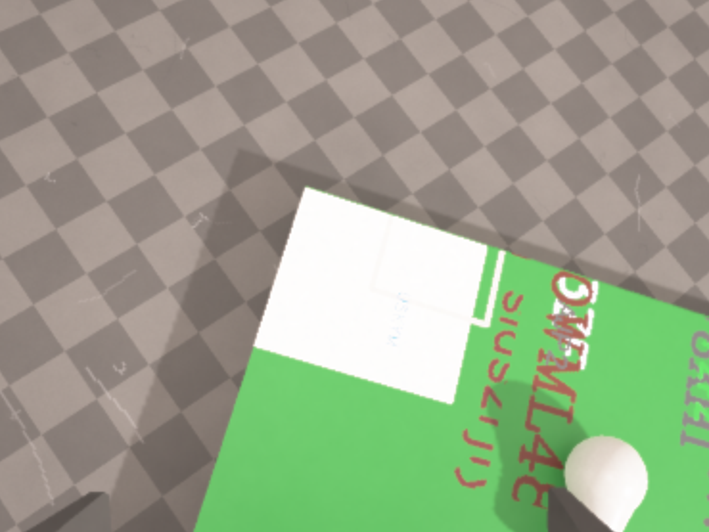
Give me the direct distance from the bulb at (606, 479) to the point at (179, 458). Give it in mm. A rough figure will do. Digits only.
129
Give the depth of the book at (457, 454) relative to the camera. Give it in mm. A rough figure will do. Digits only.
228
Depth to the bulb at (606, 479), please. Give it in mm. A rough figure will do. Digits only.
210
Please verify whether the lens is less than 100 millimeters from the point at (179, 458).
No
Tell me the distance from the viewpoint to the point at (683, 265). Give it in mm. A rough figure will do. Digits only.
281
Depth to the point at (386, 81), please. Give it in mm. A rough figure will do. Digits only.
283
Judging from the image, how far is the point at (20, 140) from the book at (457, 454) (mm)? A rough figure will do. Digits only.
177
